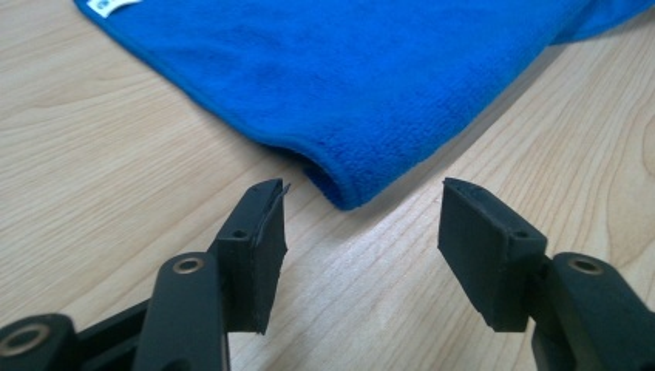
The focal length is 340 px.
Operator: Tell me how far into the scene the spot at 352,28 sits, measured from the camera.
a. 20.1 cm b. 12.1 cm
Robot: a. 20.1 cm
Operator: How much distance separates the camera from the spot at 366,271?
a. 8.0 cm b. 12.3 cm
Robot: b. 12.3 cm
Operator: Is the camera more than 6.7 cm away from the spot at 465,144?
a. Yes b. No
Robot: a. Yes
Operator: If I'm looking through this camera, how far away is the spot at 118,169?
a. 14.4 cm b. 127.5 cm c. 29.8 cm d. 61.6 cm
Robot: a. 14.4 cm
